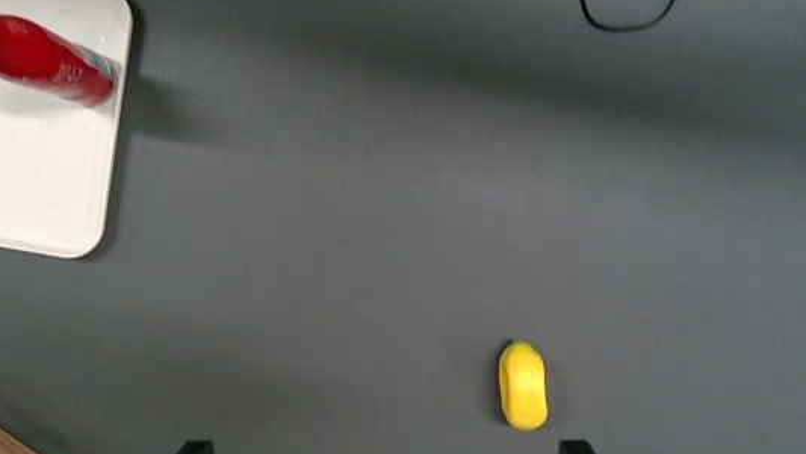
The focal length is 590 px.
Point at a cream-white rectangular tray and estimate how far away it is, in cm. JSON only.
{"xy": [18, 156], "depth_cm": 56.8}
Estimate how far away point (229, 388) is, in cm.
59.3
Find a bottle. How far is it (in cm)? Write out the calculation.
Position in the image: (18, 50)
Edge pixels: (8, 80), (28, 19)
Size in pixels = √((28 − 8)² + (80 − 19)²) = 64 px
True size ≈ 4.9 cm
Distance from the camera = focal length × true size ÷ size in pixels = 590 × 4.9 ÷ 64 = 45.2 cm
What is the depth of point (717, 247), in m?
0.601
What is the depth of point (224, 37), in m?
0.567
